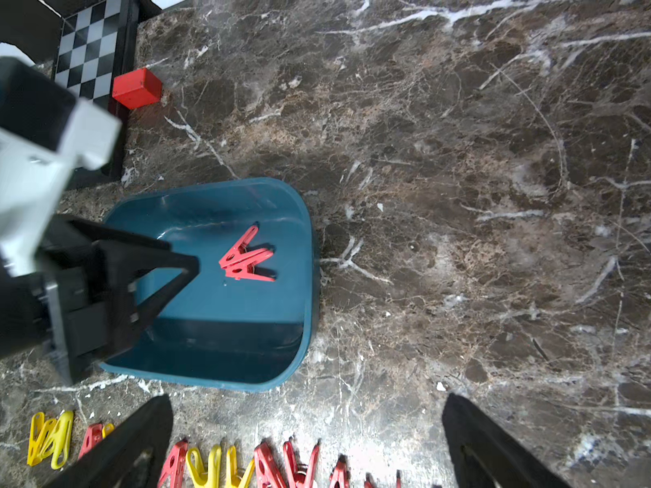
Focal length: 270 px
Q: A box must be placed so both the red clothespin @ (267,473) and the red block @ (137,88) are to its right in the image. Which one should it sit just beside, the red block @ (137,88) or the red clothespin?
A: the red block
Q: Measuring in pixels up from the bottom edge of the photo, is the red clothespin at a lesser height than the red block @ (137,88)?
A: yes
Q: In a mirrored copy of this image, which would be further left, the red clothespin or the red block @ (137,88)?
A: the red clothespin
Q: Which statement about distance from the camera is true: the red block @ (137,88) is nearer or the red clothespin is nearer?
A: the red clothespin is nearer
